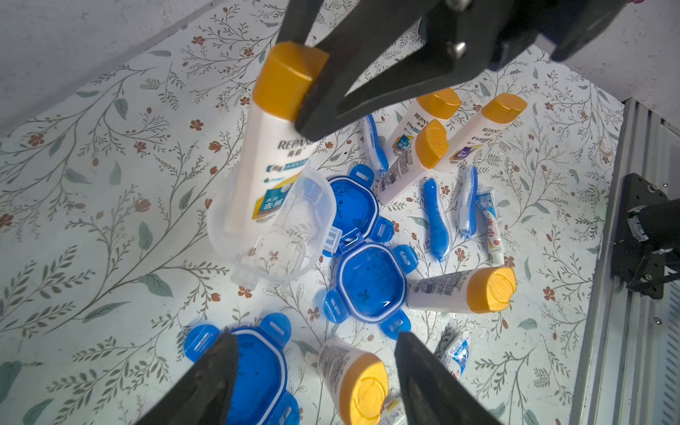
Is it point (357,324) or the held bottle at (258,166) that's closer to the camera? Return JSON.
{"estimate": "held bottle at (258,166)"}
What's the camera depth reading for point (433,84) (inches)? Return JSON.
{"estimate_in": 3.6}
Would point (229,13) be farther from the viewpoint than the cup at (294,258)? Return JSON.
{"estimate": true}
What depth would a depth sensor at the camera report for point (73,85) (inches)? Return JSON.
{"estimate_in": 12.0}
